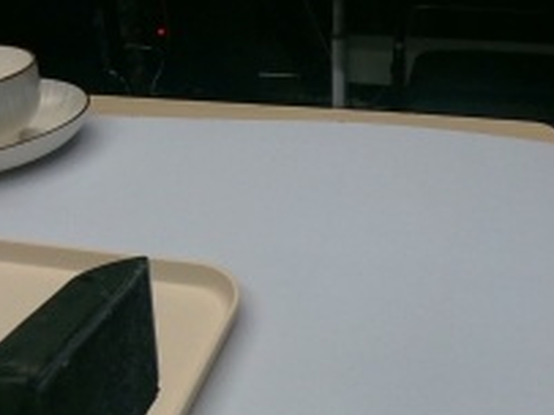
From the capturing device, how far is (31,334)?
74 mm

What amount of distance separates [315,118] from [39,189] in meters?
0.27

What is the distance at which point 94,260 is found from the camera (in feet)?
1.16

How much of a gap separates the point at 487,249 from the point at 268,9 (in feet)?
5.63

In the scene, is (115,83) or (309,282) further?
(115,83)

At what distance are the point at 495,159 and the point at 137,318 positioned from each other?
1.364 feet

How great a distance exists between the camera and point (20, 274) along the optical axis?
35.6cm

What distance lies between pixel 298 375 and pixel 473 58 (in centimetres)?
128.6

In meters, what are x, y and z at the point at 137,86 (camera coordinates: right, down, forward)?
(-0.447, -0.392, 2.018)

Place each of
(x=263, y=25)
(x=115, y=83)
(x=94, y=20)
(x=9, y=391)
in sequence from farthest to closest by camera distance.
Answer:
(x=263, y=25) > (x=115, y=83) > (x=94, y=20) > (x=9, y=391)

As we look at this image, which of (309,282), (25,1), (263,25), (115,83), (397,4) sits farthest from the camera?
(263,25)

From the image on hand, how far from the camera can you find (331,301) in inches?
12.56

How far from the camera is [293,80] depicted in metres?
2.04

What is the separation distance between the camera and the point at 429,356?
0.28 metres

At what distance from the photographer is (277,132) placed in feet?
1.71

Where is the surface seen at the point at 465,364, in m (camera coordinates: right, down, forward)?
(0.090, 0.075, 0.272)

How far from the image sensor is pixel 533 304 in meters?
0.31

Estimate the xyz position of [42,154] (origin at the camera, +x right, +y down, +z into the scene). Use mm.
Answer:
(-177, -39, 472)

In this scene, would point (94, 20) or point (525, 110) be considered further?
point (94, 20)

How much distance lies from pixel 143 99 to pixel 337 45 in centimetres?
116.9

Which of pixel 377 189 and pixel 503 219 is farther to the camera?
pixel 377 189

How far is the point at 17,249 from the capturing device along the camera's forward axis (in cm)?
36.4

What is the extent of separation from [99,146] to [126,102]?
0.17 m
